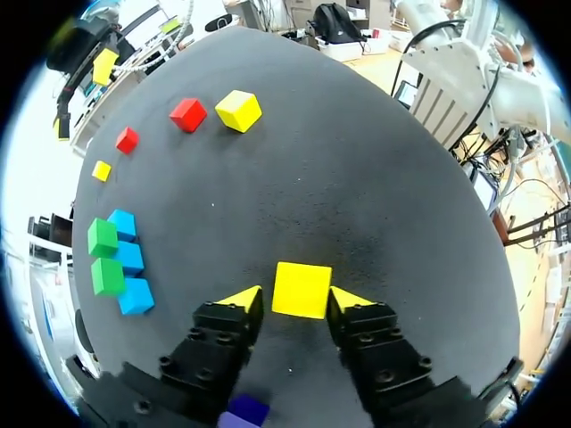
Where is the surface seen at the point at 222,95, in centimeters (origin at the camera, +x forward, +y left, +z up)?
(19.9, 9.6, 16.4)

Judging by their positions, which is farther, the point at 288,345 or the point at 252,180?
the point at 252,180

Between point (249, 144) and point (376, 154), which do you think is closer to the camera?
point (376, 154)

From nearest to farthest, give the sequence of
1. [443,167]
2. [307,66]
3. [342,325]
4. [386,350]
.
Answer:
[386,350], [342,325], [443,167], [307,66]

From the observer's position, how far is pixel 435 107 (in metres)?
0.307

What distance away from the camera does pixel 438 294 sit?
0.353 feet

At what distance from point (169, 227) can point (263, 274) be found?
10.9 cm

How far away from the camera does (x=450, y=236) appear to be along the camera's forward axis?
11.8 centimetres

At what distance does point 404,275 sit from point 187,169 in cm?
22.2

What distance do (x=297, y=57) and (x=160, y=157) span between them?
0.242 metres

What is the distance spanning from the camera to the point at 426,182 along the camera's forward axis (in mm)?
133

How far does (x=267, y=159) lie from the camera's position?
15.9cm

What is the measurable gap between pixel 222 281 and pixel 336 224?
9.9 centimetres

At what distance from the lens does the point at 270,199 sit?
14.8 centimetres

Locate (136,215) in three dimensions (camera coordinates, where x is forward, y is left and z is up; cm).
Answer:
(17.0, 19.3, 0.3)

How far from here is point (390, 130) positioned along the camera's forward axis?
0.151 meters

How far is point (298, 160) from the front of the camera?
154 millimetres
